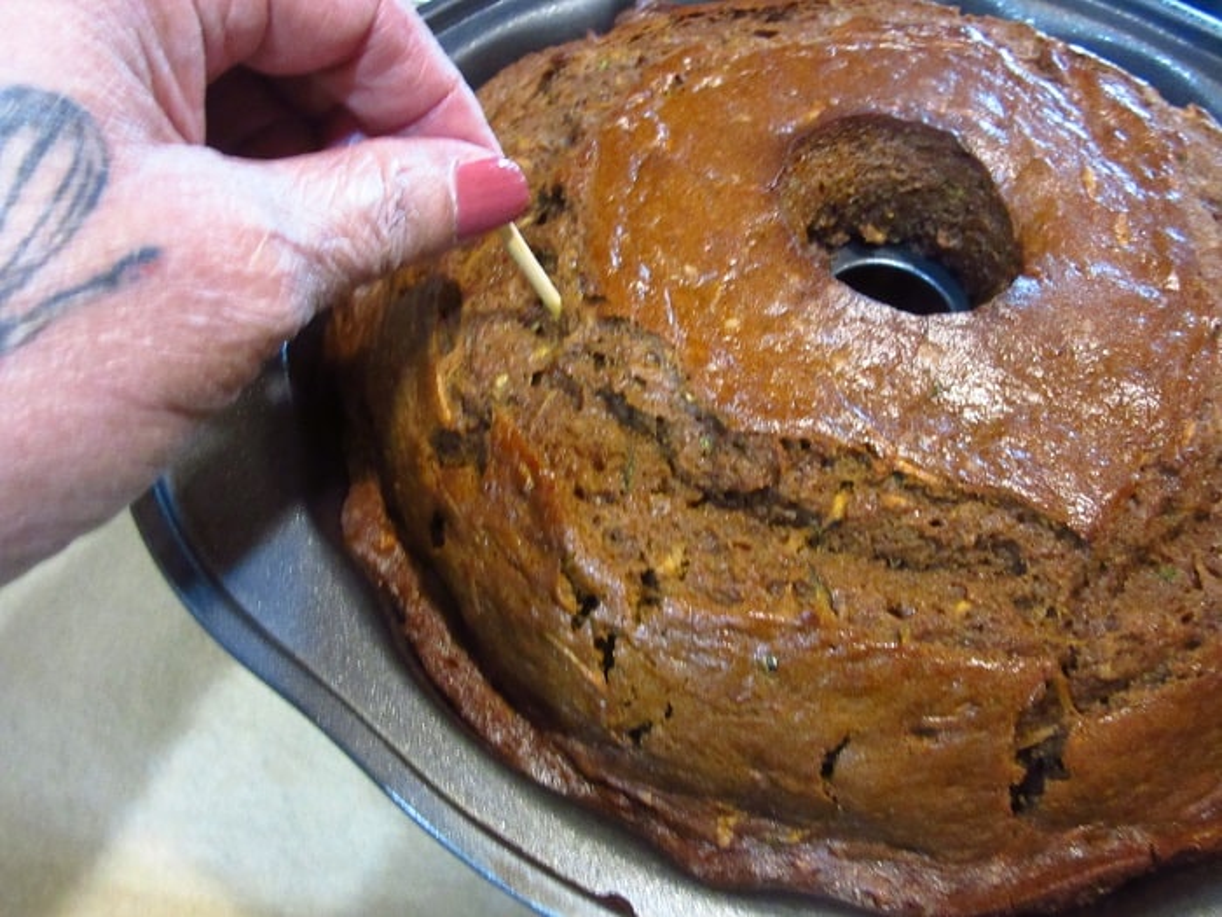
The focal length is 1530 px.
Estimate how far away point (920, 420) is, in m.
0.232
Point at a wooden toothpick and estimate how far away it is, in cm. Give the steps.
Location: (531, 268)
Endpoints: (505, 224), (559, 317)
Size in pixels = sqrt((559 - 505)**2 + (317 - 224)**2) = 108 px
Physical size ~ 1.7 cm
Distance from the camera = focal length * physical size / size in pixels = 1530 * 1.7 / 108 = 24.1 cm
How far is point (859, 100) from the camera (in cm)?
26.1
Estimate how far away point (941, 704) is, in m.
0.229
